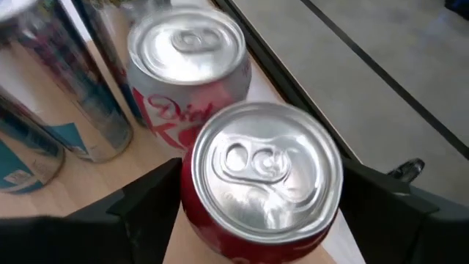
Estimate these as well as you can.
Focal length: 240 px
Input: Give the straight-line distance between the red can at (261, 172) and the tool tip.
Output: Roughly 2.5 cm
